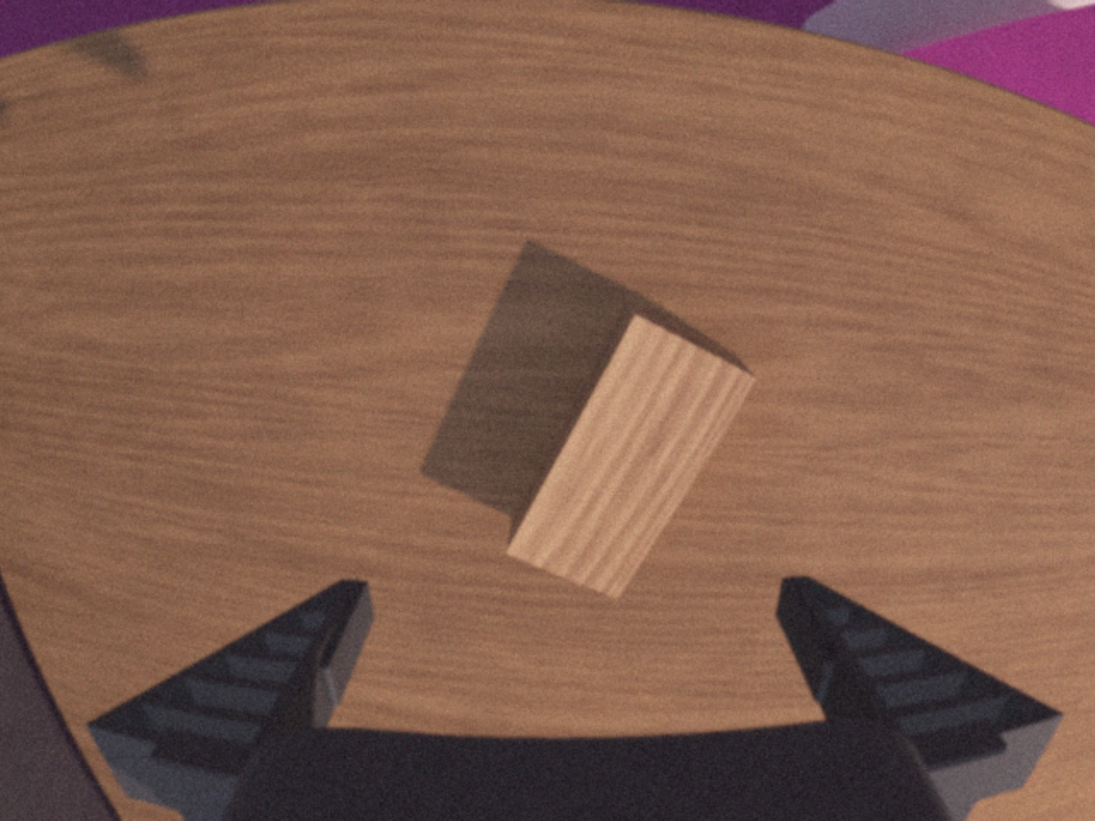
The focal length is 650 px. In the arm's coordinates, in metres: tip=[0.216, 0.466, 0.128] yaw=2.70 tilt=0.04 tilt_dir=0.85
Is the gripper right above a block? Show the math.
Block: pixel (627, 450)
Spot straight below the gripper: (572, 361)
Offset right in the image ~ 0.019 m
Offset up in the image ~ -0.024 m
Image right, in the arm's axes = (cos(yaw), sin(yaw)) = (cos(2.70), sin(2.70)) = (-0.904, 0.427)
Image up, in the arm's axes = (-sin(yaw), cos(yaw)) = (-0.427, -0.904)
Move = offset right * image right + offset up * image up = 0.019 * (-0.904, 0.427) + (-0.024) * (-0.427, -0.904) = (-0.007, 0.030) m
New position = tip + move = (0.216, 0.466) + (-0.007, 0.030) = (0.209, 0.496) m
Distance to move = sqrt((-0.007)**2 + 0.030**2) = 0.031 m
Lined up (within 0.02 m)? 0.031 >= 0.02, so no
